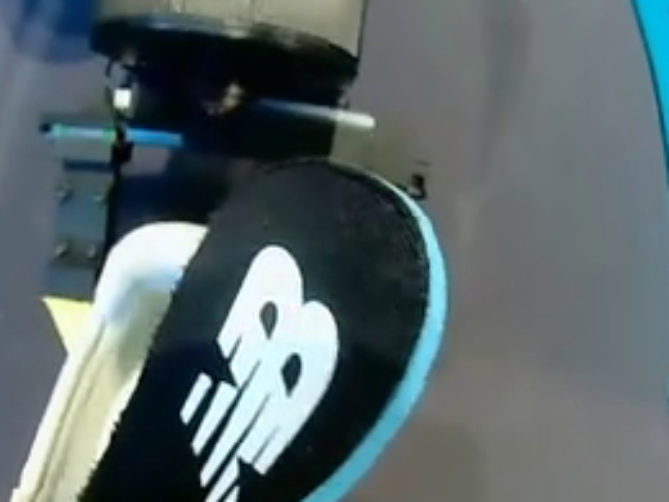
how far away is the spot at <464, 359> from the shoe at <63, 492>
7.3 inches
Next: the shoe at <63, 492> or the spot at <515, 328>, which is closer to the camera?
the shoe at <63, 492>
The spot at <425, 462> and the spot at <631, 106>: which of them is farther from the lens?
the spot at <631, 106>
What's the distance from my viewpoint to the spot at <389, 11>?
12.5 inches
How far into the scene is the spot at <14, 418>, counting from the camera?
7.9 inches
dist the spot at <631, 106> to the spot at <515, 328>?
8.0 inches
From where this photo was taken, how far away is the spot at <464, 359>?
9.8 inches
distance the spot at <14, 418> and the spot at <57, 135>
5.1 inches
